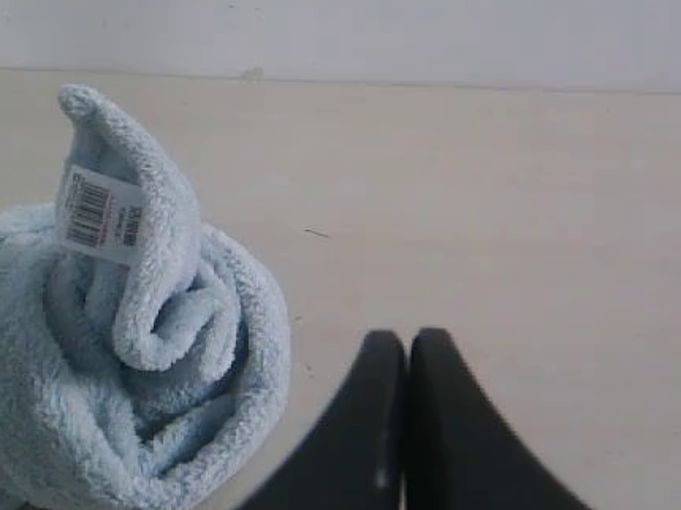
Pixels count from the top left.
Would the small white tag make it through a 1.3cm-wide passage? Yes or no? No
